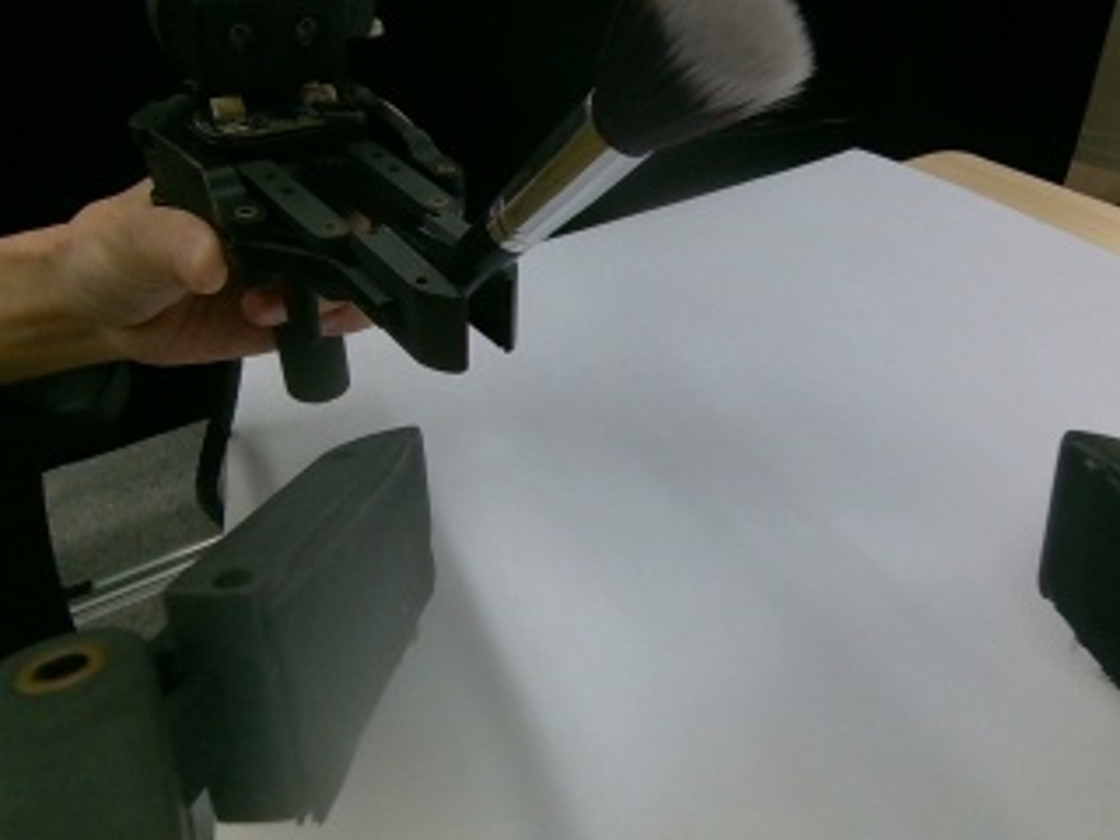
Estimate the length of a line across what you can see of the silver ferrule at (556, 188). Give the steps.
Real size ≈ 1.1 cm
Edges: (536, 169), (579, 210)
Apparent size = √((579 − 536)² + (210 − 169)²) = 59 px
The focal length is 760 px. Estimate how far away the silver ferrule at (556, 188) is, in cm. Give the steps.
Distance from the camera = focal length × real size ÷ apparent size = 760 × 1.1 ÷ 59 = 14.2 cm
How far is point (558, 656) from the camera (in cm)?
26.8
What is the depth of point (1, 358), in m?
0.281
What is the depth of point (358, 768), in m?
0.242
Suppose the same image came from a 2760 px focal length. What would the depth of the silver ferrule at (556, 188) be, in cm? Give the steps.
Distance from the camera = focal length × real size ÷ apparent size = 2760 × 1.1 ÷ 59 = 51.5 cm
